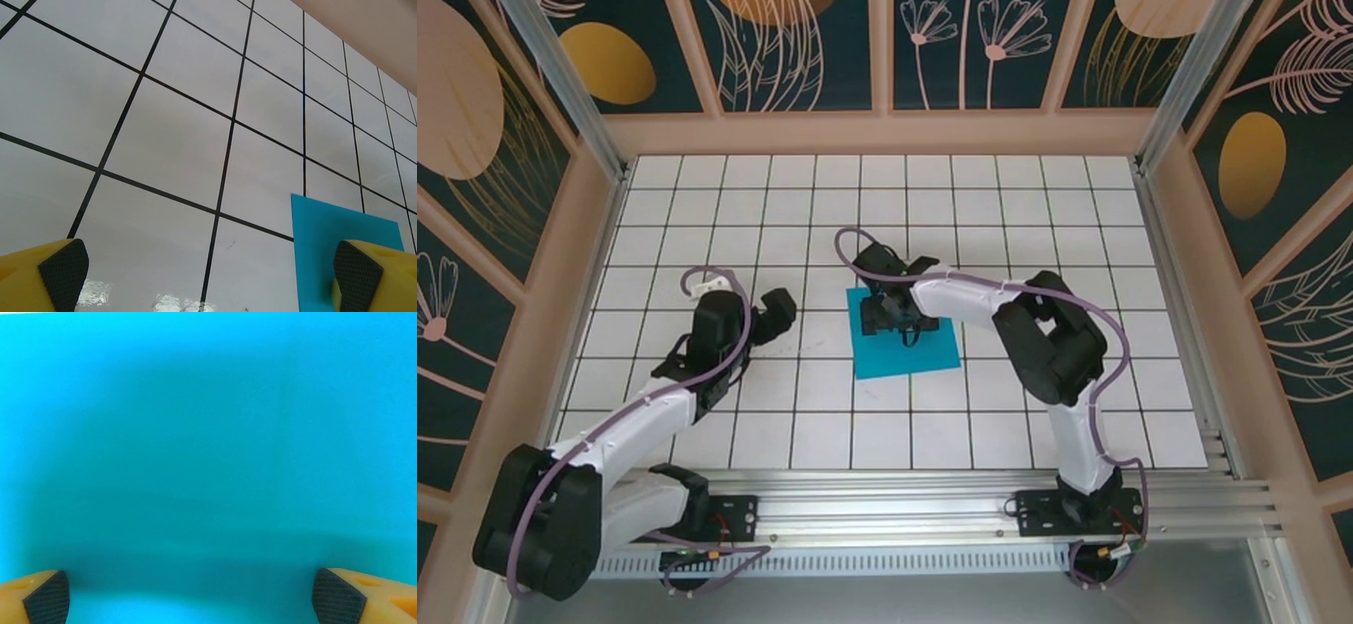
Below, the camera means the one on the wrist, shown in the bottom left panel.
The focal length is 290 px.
Question: how far is the hand from the sheet at column 186, row 446 at the finger tips
Answer: 44mm, roughly.

